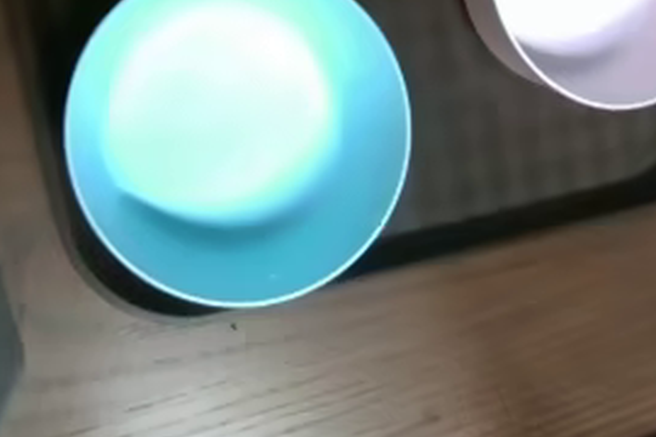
I'm curious how wide the blue bowl is.
=> 119 mm.
What's the z-distance of the blue bowl from the camera?
=> 310 mm.
